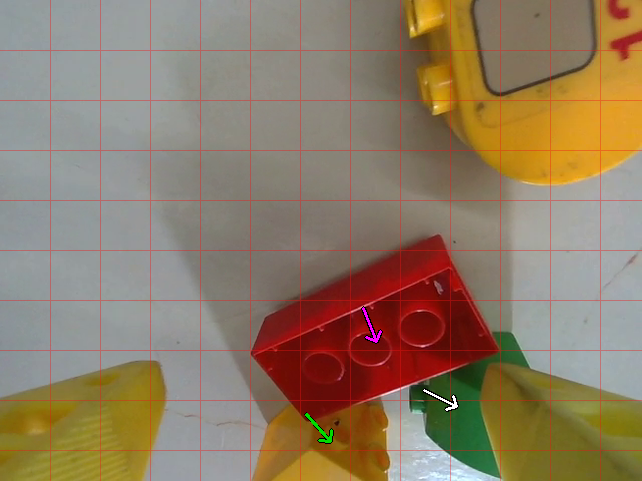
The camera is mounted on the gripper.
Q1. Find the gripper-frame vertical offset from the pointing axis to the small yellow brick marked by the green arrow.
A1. down: 1.6 inches

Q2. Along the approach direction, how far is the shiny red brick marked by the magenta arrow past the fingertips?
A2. 0.8 inches

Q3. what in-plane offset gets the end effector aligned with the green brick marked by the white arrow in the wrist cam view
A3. right: 1.6 inches, down: 1.0 inches

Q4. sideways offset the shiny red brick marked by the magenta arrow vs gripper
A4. right: 0.6 inches

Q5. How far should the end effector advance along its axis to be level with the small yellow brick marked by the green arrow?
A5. 0.5 inches

